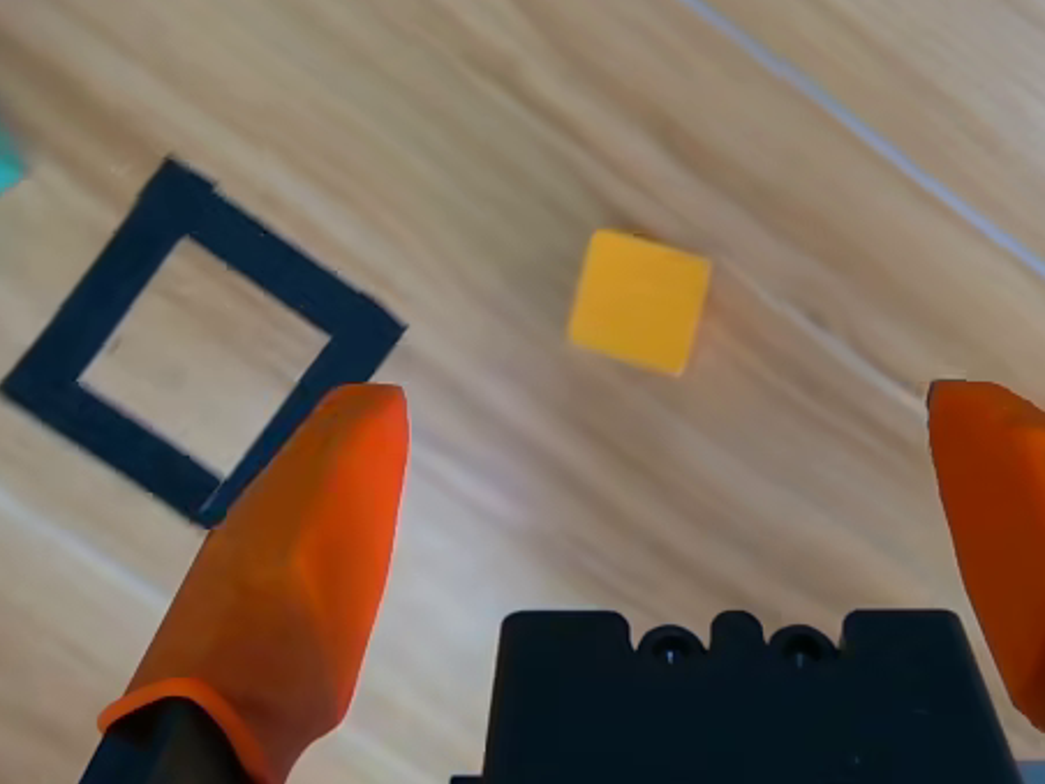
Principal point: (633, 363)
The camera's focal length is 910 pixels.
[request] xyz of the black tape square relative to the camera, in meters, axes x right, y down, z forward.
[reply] (-0.159, -0.055, 0.315)
